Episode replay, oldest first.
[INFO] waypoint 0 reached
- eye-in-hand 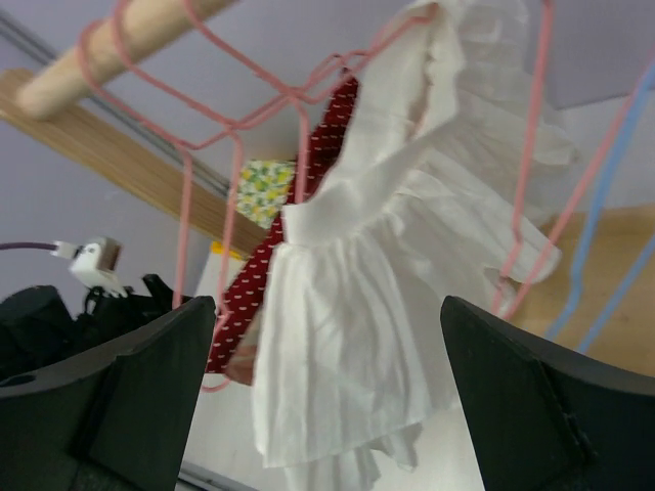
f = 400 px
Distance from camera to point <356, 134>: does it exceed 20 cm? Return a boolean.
true
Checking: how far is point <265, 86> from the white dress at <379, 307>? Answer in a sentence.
It's about 61.4 cm.
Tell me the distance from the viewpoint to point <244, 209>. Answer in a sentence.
It's about 86.9 cm away.
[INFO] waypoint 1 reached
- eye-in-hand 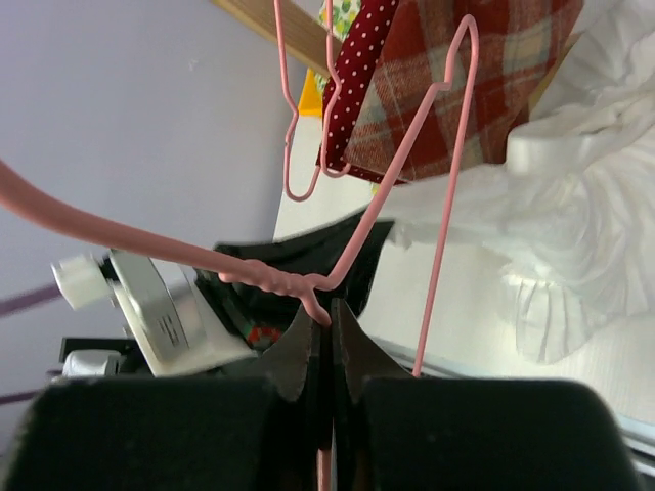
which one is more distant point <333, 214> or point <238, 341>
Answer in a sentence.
That's point <333, 214>.
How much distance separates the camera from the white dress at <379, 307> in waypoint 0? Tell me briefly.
30.1 cm or so.
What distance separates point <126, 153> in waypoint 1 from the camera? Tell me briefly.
Depth: 81.1 cm.
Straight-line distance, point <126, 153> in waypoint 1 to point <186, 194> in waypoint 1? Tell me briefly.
14.8 cm
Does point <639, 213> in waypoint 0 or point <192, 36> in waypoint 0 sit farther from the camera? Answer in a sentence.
The farther one is point <192, 36> in waypoint 0.
